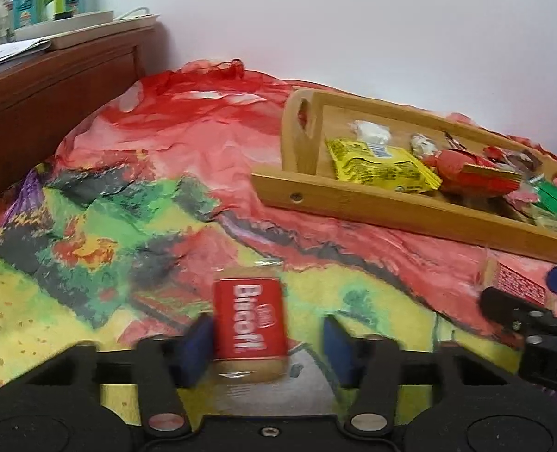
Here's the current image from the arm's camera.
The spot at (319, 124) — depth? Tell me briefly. Depth: 35.2 cm.
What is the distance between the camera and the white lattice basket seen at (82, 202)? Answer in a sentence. I don't see the white lattice basket anywhere in the frame.
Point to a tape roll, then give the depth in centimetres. I can't find the tape roll in this picture.
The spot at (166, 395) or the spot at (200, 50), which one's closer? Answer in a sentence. That would be the spot at (166, 395).
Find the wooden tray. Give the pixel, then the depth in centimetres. (434, 218), 22.1 cm
